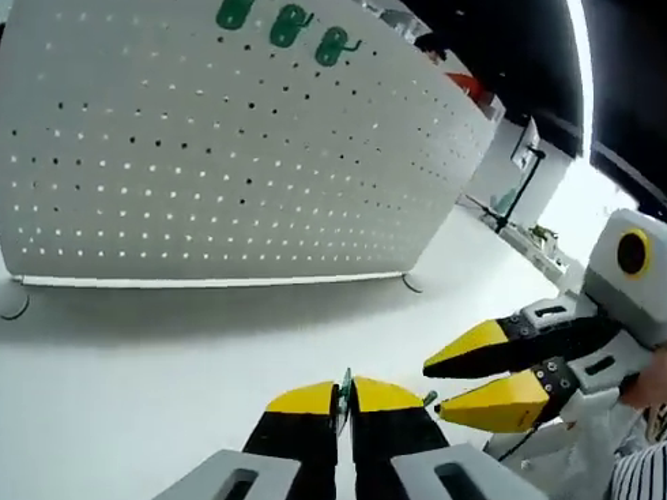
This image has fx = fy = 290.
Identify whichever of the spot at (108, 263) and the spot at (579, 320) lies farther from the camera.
the spot at (108, 263)

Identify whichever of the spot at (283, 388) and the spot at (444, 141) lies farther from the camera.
the spot at (444, 141)

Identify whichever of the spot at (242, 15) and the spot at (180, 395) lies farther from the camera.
the spot at (180, 395)

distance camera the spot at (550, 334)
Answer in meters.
0.124 metres

